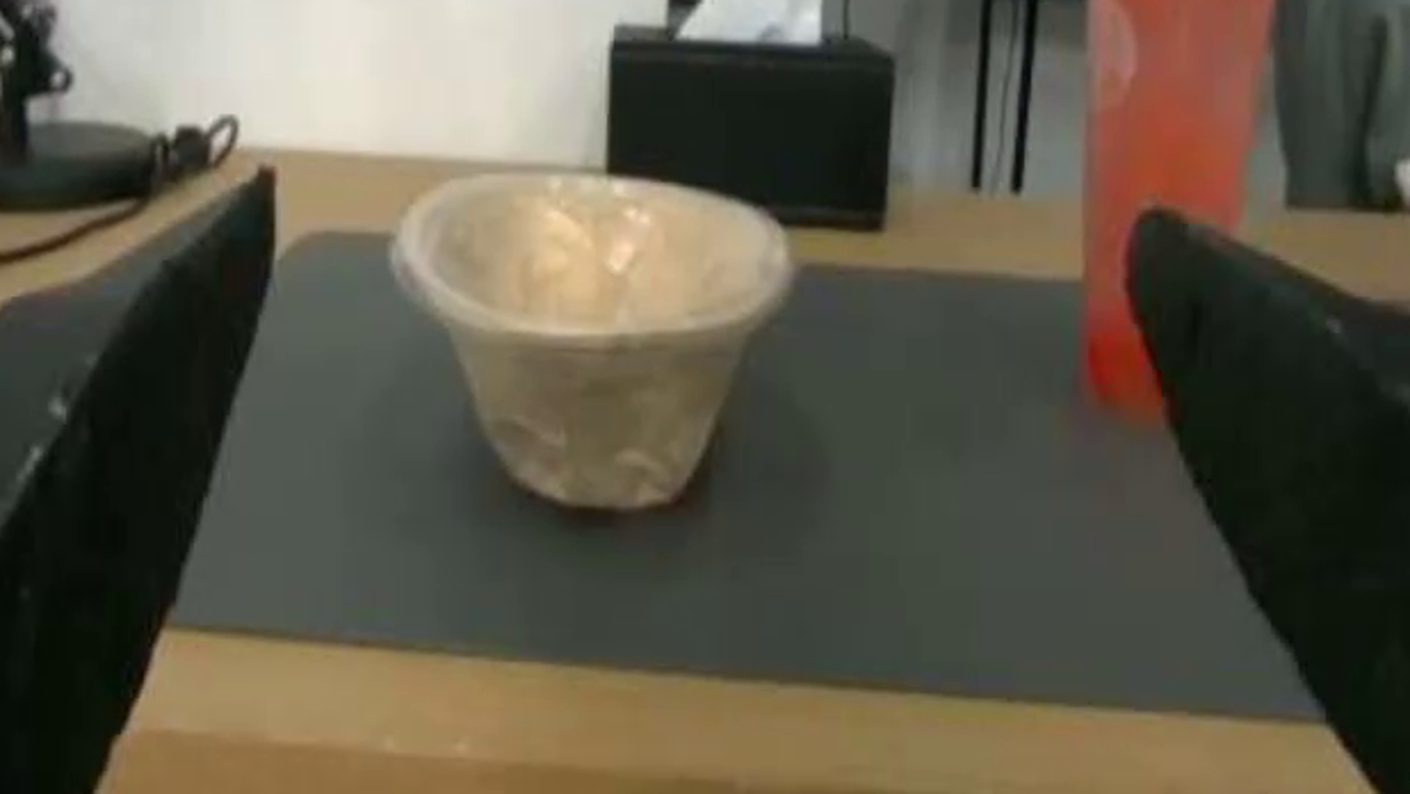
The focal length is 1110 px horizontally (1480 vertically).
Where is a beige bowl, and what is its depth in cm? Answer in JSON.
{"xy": [617, 363], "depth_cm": 35.2}
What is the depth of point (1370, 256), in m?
0.75
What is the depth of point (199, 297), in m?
0.11
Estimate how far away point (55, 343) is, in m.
0.09
